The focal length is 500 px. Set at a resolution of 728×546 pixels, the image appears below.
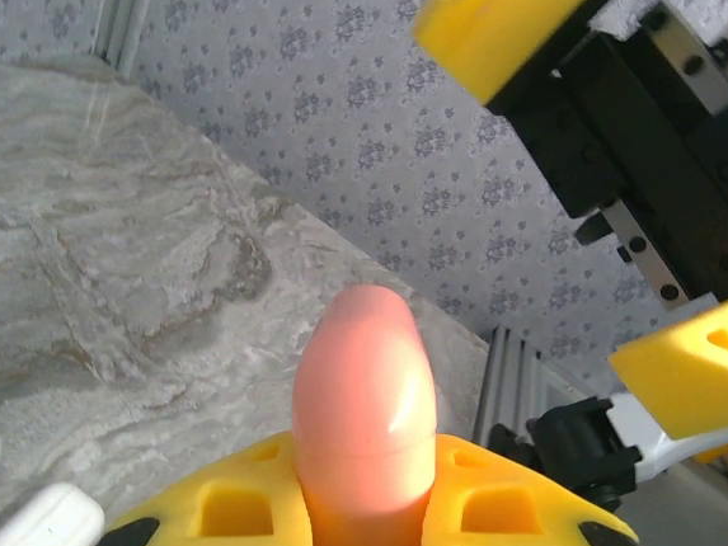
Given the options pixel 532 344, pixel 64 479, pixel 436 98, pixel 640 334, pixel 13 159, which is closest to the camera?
pixel 64 479

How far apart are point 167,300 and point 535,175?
0.484m

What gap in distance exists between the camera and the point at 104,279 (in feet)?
1.470

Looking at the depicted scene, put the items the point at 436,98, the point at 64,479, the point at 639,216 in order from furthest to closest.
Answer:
the point at 436,98 > the point at 64,479 > the point at 639,216

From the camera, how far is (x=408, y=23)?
2.076 feet

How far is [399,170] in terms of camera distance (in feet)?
2.364

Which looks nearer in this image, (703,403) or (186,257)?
(703,403)

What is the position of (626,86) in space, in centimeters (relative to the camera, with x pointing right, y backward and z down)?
(9.0, -17.2, -6.4)

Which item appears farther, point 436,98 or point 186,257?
point 436,98

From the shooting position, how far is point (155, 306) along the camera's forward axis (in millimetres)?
457

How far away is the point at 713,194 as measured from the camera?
156 millimetres

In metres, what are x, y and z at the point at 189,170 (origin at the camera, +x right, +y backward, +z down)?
(-0.222, -0.634, -0.130)

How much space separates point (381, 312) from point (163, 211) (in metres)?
0.533

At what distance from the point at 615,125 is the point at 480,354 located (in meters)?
0.540

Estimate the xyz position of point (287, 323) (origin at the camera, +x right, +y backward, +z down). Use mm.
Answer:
(-82, -534, 54)

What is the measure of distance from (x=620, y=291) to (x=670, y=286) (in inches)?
22.79

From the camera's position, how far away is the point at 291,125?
0.741 m

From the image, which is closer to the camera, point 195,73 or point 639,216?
point 639,216

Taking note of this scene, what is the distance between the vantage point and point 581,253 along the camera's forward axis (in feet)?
2.270

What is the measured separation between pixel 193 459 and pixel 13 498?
115 millimetres

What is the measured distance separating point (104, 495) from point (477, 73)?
1.119ft

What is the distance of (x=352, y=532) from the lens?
0.217 feet

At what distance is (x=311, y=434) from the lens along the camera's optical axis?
0.217ft
